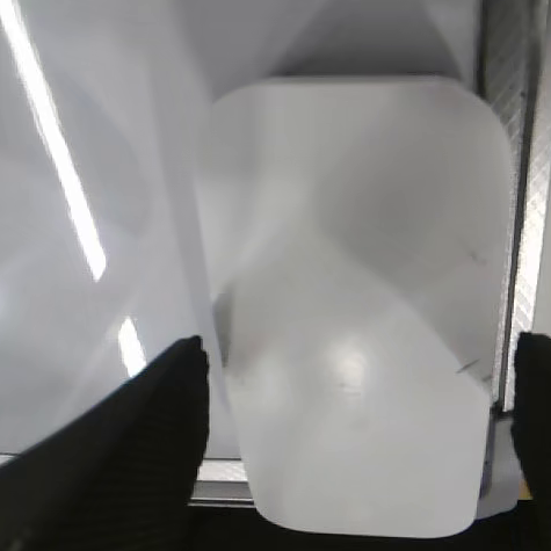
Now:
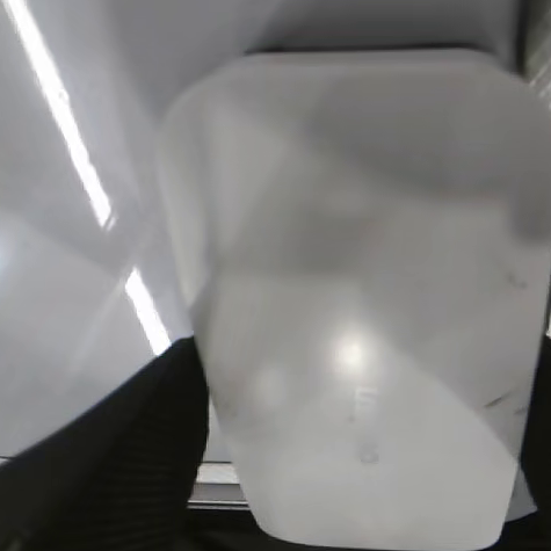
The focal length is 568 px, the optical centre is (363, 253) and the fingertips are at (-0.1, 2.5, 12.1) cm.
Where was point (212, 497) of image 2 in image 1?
[214, 494]
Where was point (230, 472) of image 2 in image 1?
[231, 470]
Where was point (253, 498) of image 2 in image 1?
[254, 479]
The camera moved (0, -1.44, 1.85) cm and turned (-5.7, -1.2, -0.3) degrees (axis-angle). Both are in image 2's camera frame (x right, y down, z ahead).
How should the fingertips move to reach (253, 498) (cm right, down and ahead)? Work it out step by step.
In image 1: (254, 479)
Lens distortion: small
With the camera's turn undone = (254, 479) rotated by (5.7, 1.2, 0.3) degrees = (269, 415)
Shift in y = 415 - 498 = -83 px
Pixels from centre = 415 - 253 = 162 px
Depth = (focal length * move down - pixels from centre * move ahead) / shift = (568 * (-1.44) - 162 * 1.85) / (-83) = (-817.92 - 299.7) / (-83) = -1117.62 / (-83) = 13.5 cm
Right of the camera = (x - centre x) * depth / focal length = (253 - 363) * 13.5 / 568 = -2.6 cm
Down from the camera = (y - centre y) * depth / focal length = (498 - 253) * 13.5 / 568 = 5.8 cm
From the fingertips = (right, down, depth) - fingertips = (-2.6, 5.8, 13.5) - (-0.1, 2.5, 12.1) = (-2.5, 3.3, 1.4) cm
Would closing now pinch that exact spot? no
